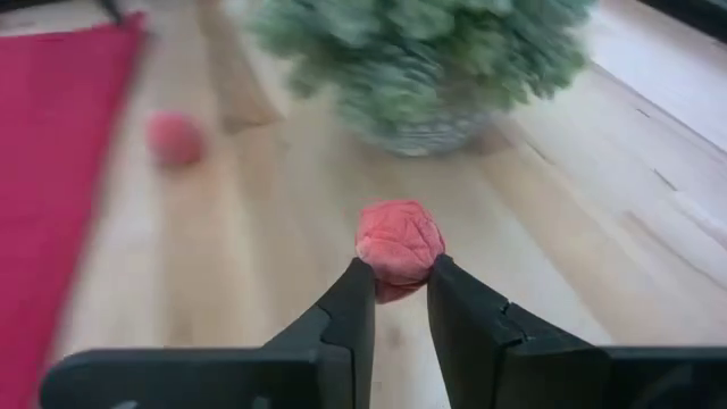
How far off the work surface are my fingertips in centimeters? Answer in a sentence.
The tips are 5.7 cm up.
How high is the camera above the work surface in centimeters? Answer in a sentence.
It's 15.5 cm up.
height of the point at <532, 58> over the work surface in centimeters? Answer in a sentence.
It's 7.2 cm up.
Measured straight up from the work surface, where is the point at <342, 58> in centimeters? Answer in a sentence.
It's 8.0 cm up.
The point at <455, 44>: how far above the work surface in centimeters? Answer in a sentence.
It's 8.6 cm up.
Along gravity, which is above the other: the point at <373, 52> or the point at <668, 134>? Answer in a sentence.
The point at <373, 52> is higher.
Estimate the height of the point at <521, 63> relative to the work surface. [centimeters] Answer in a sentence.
It's 7.2 cm up.
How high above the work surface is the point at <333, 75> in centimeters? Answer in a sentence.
Its height is 7.3 cm.
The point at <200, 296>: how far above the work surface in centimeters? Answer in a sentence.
Its height is 0.0 cm.
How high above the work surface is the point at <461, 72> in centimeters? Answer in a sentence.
It's 7.4 cm up.
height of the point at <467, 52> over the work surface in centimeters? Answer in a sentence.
It's 8.4 cm up.
